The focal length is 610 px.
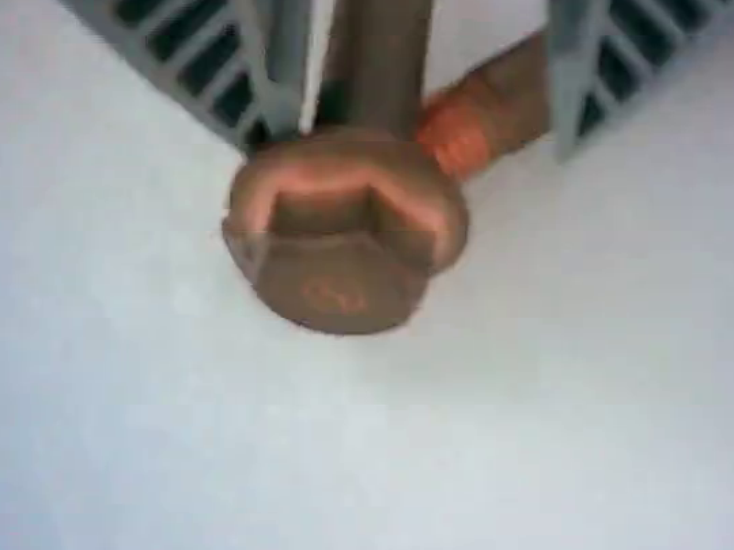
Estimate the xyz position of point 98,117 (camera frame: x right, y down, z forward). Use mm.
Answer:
(-72, -42, 162)

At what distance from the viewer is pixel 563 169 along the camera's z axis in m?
0.155

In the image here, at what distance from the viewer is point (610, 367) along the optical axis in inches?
6.77

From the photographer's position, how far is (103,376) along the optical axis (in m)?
0.190

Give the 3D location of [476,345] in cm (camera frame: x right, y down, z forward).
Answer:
(3.1, 2.0, 17.4)

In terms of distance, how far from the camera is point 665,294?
0.163m

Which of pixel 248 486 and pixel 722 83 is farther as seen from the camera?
pixel 248 486

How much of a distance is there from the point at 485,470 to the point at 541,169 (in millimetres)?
91

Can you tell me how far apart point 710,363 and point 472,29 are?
0.354ft

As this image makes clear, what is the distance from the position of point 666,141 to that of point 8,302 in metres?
0.189

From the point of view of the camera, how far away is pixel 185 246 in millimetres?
172

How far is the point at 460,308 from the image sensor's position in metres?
0.171

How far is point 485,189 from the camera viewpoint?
0.521ft

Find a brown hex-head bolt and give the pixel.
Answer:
(344,241)

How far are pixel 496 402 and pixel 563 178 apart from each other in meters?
0.066

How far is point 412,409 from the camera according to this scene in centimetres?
18.3
